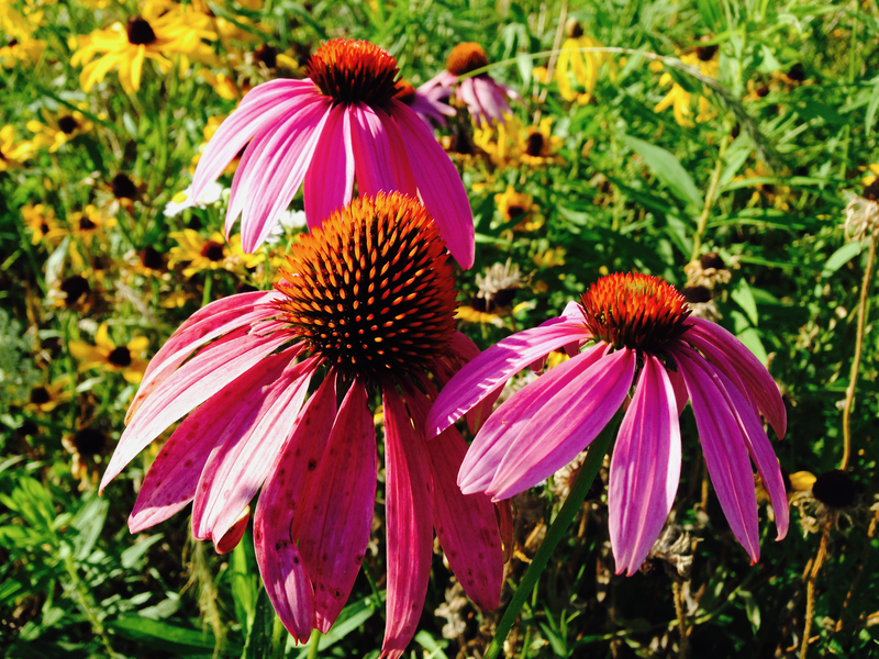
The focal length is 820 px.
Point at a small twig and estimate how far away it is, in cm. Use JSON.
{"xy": [857, 354], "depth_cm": 25.8}
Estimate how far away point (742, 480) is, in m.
0.151
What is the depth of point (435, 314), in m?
0.182
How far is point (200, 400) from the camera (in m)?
0.163
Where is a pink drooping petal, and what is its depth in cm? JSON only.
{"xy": [287, 513], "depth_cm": 15.7}
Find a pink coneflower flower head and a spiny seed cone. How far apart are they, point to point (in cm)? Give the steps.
Pink coneflower flower head: at (647, 432), depth ≈ 15.0 cm
Spiny seed cone: at (373, 289), depth ≈ 17.6 cm
Gap in the image plane ≈ 5.9 cm
Depth gap = 17.6 − 15.0 = 2.6 cm
Total distance = √(gap in the image plane² + depth gap²) = √(5.9² + 2.6²) = 6.4 cm
